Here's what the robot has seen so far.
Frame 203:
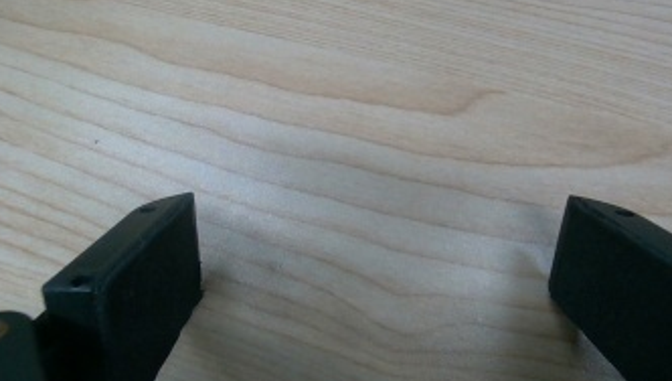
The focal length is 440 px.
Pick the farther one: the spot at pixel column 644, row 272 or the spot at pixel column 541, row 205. spot at pixel column 541, row 205
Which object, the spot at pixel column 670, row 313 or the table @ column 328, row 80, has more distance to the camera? table @ column 328, row 80
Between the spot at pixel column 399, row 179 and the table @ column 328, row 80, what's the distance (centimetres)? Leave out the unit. 3.8
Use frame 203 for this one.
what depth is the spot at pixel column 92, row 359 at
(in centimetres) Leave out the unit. 6.1
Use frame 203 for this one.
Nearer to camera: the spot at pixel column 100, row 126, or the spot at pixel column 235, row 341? spot at pixel column 235, row 341
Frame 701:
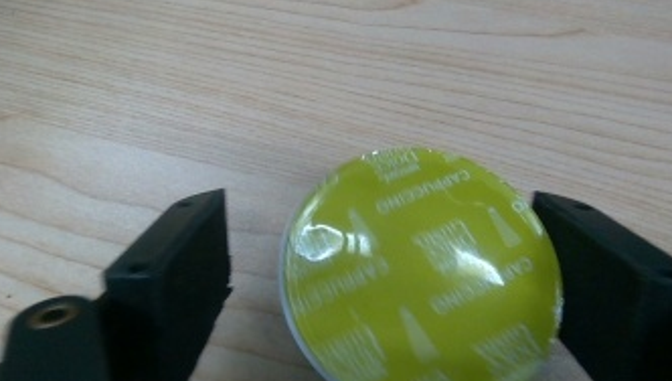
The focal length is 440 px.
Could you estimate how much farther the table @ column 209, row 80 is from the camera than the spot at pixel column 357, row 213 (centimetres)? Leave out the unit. 7.5
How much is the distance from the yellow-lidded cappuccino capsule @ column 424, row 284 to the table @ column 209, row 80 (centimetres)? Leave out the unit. 11.2
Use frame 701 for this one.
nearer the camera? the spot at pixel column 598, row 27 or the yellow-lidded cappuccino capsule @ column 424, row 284 yellow-lidded cappuccino capsule @ column 424, row 284
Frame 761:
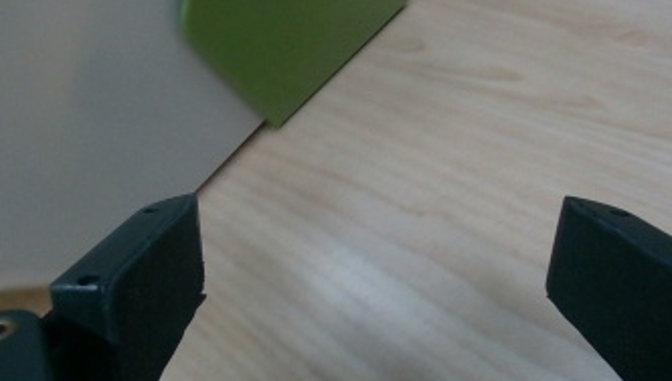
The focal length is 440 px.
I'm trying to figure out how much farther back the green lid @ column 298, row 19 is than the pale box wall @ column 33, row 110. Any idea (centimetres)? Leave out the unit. 6.7
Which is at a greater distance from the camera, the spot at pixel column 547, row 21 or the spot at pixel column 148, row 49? spot at pixel column 547, row 21
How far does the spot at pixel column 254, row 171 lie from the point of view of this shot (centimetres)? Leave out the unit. 18.3
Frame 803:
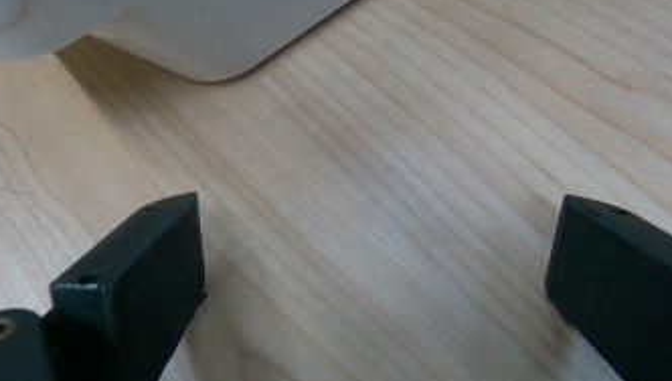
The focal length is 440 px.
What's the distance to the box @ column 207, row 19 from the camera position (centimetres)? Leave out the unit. 10.6
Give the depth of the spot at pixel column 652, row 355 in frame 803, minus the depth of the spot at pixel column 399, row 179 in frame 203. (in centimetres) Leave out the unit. -4.8
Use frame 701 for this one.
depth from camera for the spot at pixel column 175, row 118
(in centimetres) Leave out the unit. 14.1
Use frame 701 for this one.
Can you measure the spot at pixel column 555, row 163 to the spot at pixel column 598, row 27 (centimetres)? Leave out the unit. 7.1
